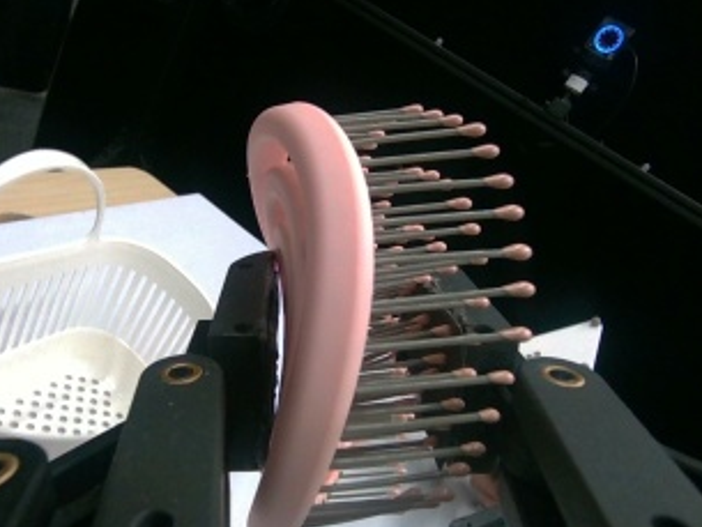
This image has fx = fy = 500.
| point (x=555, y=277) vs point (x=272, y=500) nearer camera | point (x=272, y=500) |
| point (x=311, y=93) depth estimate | 138.1 centimeters |
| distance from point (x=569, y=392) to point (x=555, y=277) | 128.8 centimeters |
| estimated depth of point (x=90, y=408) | 29.7 centimeters |
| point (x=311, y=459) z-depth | 6.5 centimeters |
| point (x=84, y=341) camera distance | 30.9 centimeters |
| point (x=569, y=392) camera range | 7.2 centimeters |
